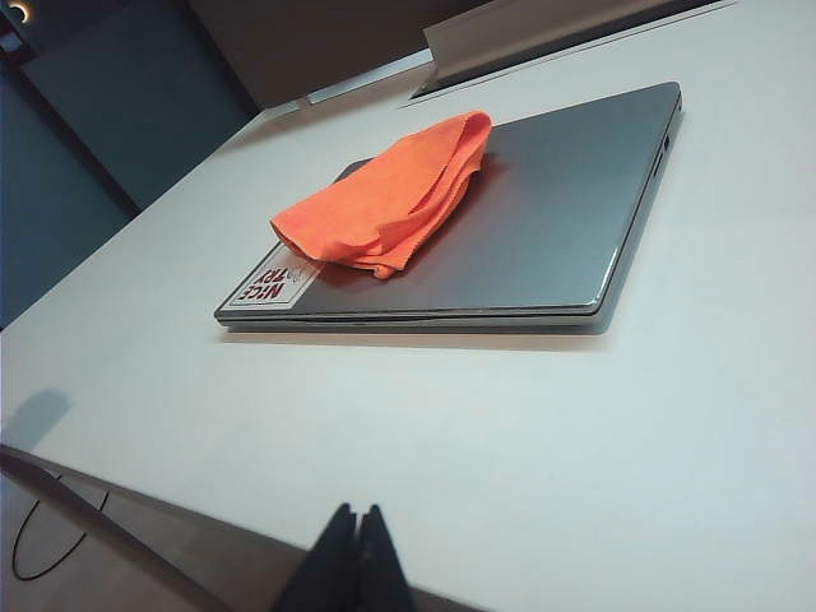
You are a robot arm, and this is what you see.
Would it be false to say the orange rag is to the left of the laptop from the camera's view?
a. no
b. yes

a

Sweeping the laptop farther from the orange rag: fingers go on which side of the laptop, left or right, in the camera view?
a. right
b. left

b

